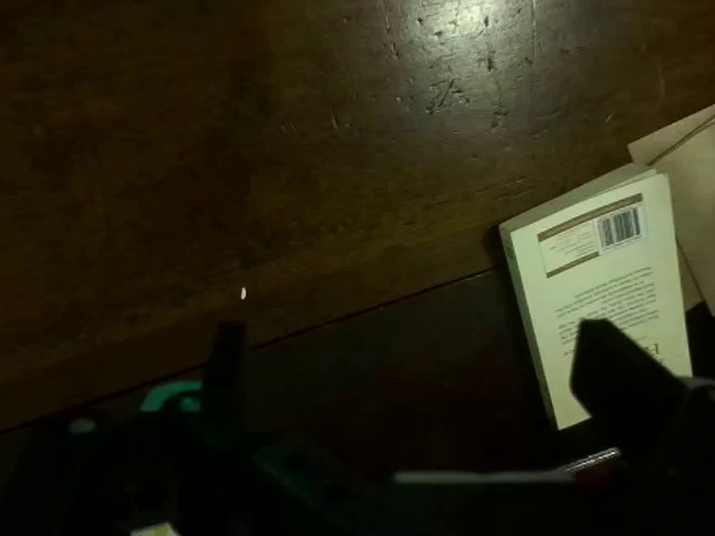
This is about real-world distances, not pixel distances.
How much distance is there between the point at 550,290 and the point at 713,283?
0.171 metres

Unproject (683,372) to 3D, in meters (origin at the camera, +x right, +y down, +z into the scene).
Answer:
(0.283, 0.091, 0.562)

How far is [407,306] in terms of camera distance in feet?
1.629

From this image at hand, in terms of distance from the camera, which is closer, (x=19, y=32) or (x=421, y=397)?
(x=19, y=32)

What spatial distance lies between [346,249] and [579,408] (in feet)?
0.844

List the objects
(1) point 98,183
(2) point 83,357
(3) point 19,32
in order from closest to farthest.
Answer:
(3) point 19,32
(1) point 98,183
(2) point 83,357

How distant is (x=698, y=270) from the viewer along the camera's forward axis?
557 millimetres

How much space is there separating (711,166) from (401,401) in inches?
12.51

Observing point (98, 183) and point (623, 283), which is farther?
point (623, 283)

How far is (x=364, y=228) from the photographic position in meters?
0.466

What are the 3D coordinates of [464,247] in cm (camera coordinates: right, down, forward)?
(8.4, -1.6, 49.4)

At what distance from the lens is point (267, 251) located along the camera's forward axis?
45.0 cm

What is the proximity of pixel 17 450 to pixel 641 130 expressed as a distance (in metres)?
0.545

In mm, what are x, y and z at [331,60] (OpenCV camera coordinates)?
(-18, -143, 419)

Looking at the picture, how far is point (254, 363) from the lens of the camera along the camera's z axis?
0.474 m

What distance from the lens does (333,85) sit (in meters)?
0.424

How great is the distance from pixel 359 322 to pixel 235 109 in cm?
19.1

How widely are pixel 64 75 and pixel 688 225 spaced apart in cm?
49.8

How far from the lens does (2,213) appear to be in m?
0.391

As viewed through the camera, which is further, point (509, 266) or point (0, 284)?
point (509, 266)

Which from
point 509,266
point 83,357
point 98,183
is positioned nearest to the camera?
point 98,183

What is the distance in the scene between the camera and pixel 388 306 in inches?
19.36

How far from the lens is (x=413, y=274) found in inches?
19.27
